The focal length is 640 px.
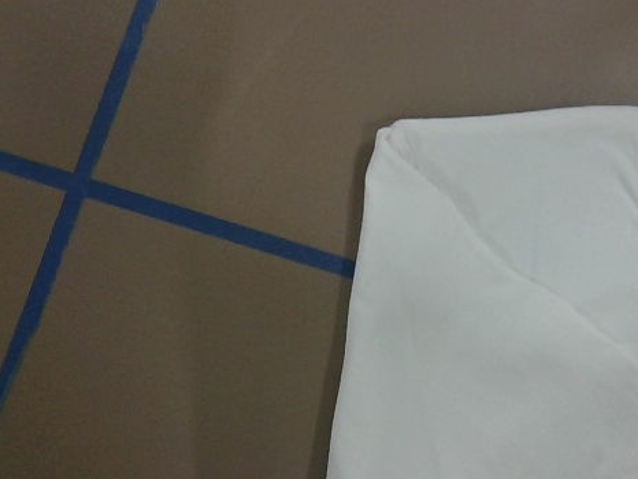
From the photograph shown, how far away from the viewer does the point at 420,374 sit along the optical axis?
0.339 m

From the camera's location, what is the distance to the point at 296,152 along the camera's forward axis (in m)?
0.352

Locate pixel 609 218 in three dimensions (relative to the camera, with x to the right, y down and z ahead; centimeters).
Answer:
(16.9, -1.2, 36.2)

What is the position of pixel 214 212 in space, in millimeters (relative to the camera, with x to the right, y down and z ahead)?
(-56, -14, 343)

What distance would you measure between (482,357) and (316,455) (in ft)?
0.337

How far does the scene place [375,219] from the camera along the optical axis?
0.350 m

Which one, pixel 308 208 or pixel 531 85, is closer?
pixel 308 208

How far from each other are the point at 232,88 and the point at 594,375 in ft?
0.841

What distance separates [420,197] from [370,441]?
5.29 inches

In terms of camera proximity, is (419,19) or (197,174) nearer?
(197,174)

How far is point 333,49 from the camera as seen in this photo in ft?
1.190

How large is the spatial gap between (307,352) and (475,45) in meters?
0.203

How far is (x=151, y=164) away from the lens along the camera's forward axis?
34.3cm

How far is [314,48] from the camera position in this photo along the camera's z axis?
0.362 m

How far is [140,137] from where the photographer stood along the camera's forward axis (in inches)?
13.59

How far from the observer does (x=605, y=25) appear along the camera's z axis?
38.2 centimetres

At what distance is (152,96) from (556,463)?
0.295 meters

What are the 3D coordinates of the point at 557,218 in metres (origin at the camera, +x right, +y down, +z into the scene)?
(0.137, -0.012, 0.359)

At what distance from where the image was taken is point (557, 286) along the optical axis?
1.158 ft

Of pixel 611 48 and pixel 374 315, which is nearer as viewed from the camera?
pixel 374 315

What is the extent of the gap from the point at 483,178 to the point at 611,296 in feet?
0.324
